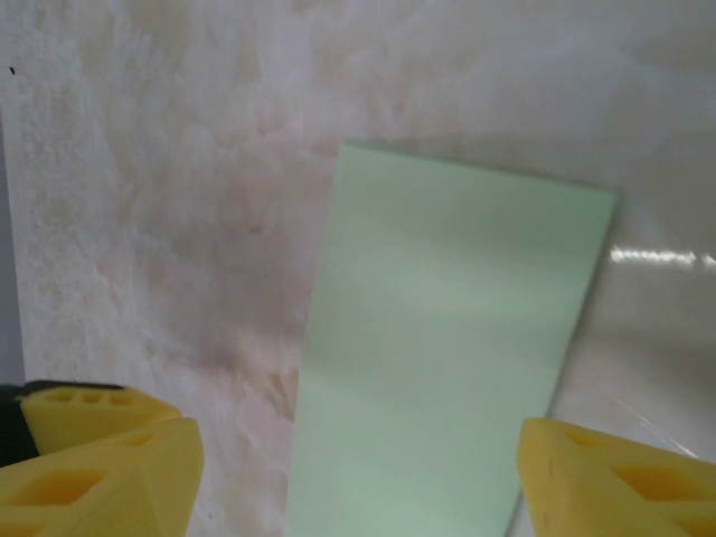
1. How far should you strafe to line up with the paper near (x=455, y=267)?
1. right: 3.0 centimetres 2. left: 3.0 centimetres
1. right: 3.0 centimetres
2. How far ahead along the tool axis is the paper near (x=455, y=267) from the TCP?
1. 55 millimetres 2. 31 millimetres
1. 55 millimetres
